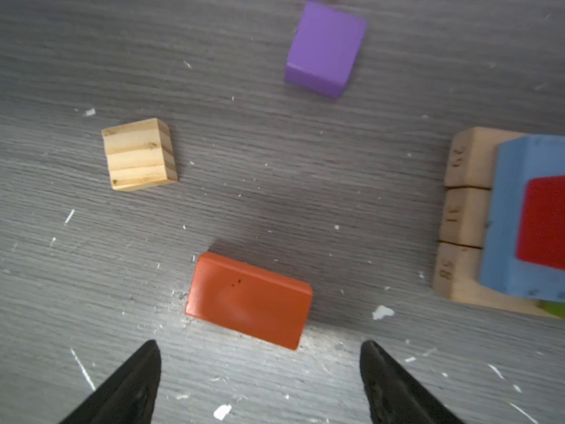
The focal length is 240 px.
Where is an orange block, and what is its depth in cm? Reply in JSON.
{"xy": [249, 299], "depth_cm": 11.9}
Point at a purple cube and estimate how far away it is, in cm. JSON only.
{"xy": [325, 50], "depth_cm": 10.9}
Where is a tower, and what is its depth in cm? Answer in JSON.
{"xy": [506, 240], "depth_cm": 9.8}
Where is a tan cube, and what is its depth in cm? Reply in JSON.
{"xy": [140, 153], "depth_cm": 12.0}
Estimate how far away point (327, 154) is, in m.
0.127
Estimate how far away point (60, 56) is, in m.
0.136
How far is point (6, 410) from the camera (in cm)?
15.1
